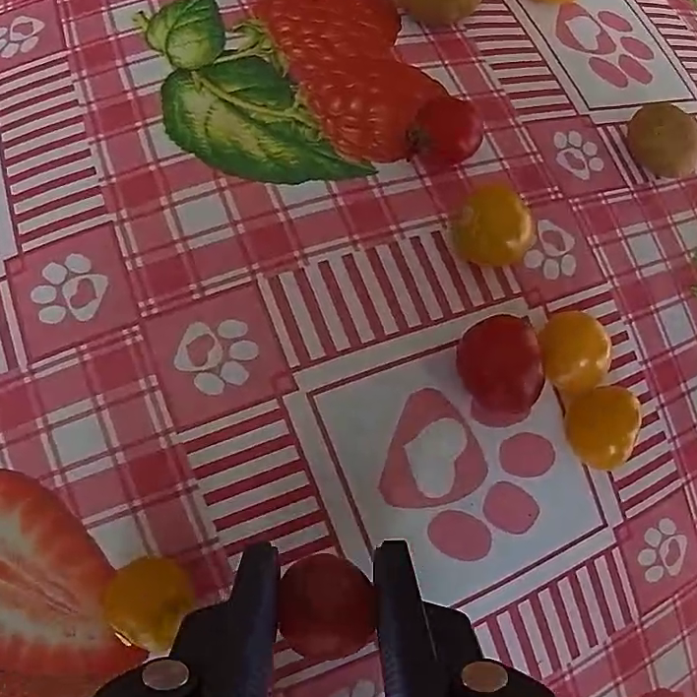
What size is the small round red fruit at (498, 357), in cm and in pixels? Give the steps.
Physical size: about 2.4 cm
Endpoints: (493, 315), (505, 416)
Apparent size = sqrt((505 - 493)^2 + (416 - 315)^2) = 102 px
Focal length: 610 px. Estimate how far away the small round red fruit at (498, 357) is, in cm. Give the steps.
Distance = focal length * physical size / apparent size = 610 * 2.4 / 102 = 14.4 cm
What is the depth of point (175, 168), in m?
0.148
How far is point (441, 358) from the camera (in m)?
0.153
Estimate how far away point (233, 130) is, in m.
0.153
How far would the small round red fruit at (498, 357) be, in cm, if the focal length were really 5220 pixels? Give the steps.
Distance = focal length * physical size / apparent size = 5220 * 2.4 / 102 = 122.8 cm
